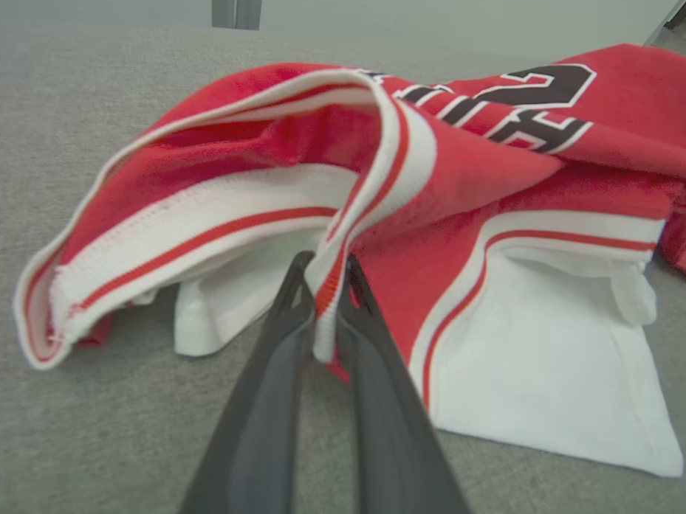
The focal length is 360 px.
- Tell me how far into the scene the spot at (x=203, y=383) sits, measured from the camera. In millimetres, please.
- 115 millimetres from the camera.
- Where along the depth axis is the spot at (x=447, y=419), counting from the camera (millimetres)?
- Maybe 133 millimetres.
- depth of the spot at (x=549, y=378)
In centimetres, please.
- The depth is 15.8 centimetres.
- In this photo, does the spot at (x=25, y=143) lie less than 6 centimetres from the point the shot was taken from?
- No.
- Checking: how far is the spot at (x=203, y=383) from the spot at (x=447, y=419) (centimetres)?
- I get 8.7 centimetres.
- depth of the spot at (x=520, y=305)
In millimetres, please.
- Roughly 170 millimetres from the viewpoint.
